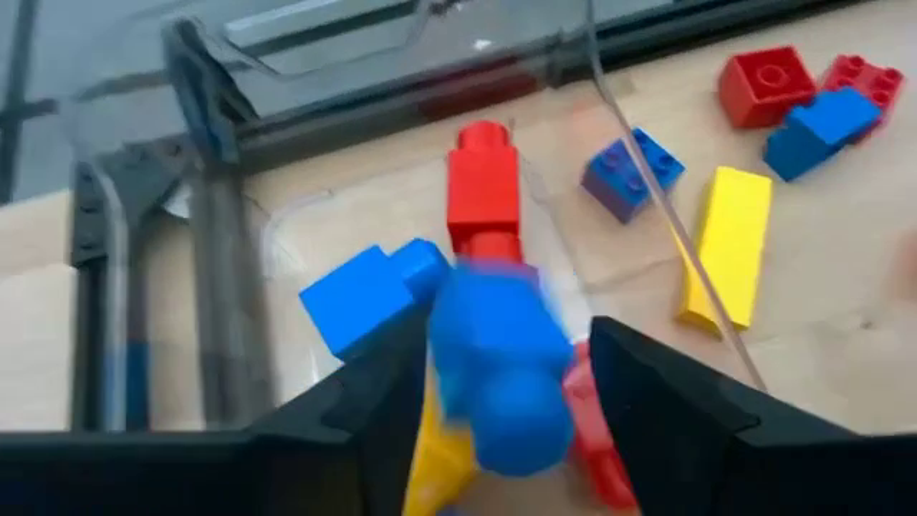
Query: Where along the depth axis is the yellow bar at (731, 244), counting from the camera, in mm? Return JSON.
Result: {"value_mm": 204}
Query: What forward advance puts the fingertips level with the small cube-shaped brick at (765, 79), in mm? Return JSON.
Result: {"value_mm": 150}
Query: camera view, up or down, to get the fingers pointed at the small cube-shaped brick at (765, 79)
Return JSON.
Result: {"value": "up"}
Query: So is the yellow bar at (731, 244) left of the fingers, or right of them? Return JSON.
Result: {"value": "right"}
